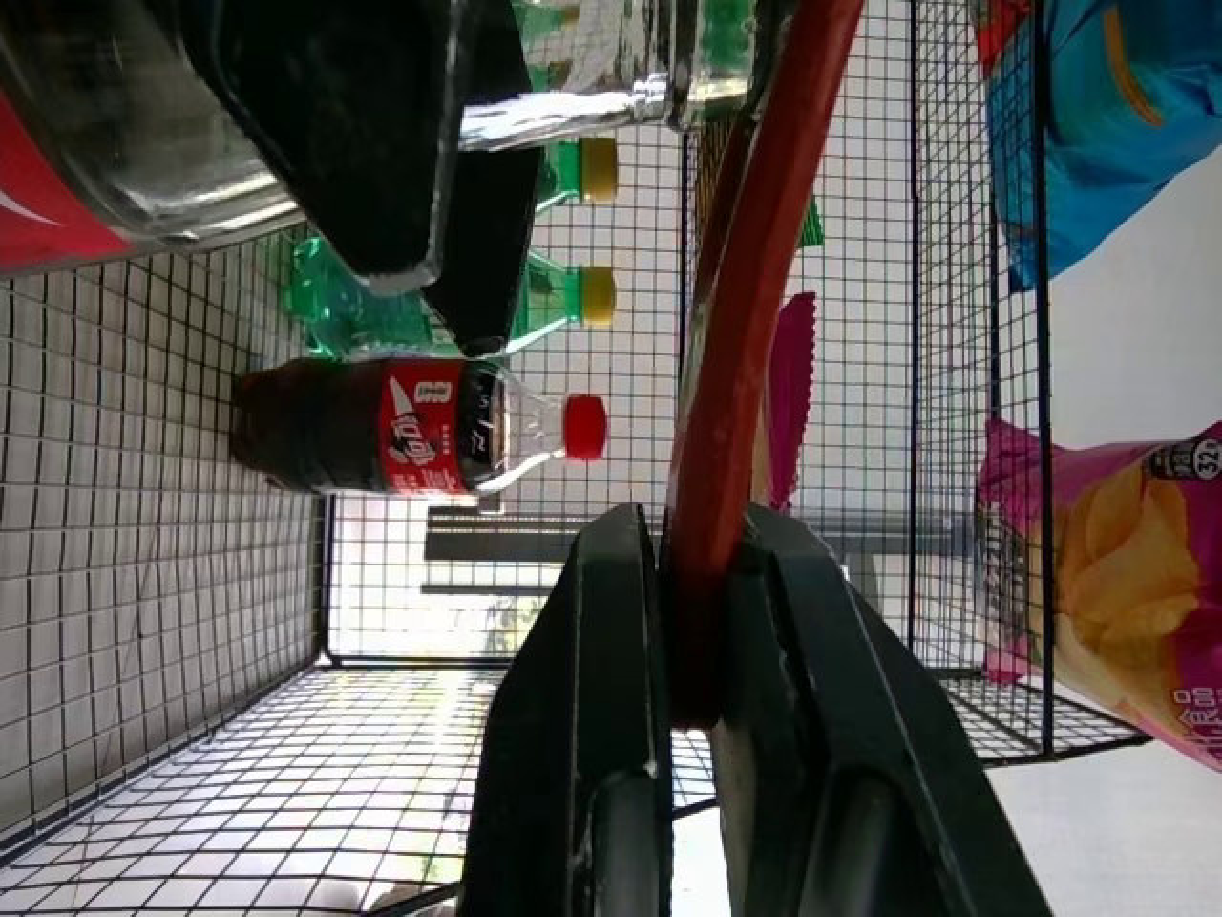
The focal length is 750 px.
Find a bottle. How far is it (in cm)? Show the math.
Position in the image: (405, 425)
Edge pixels: (237, 426), (606, 426)
Size in pixels = 606 - 237 = 369 px
Physical size ~ 15.0 cm
Distance from the camera = focal length * physical size / size in pixels = 750 * 15.0 / 369 = 30.5 cm
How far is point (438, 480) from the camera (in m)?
0.30
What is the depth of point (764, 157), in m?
0.07
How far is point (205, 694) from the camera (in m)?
0.28
